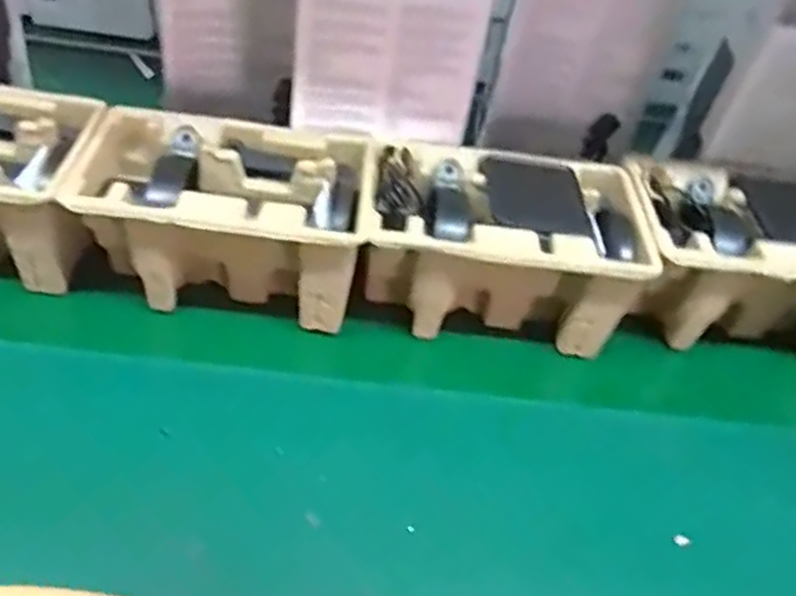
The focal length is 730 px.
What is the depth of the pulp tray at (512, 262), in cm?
62.8
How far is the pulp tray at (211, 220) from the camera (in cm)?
61.2
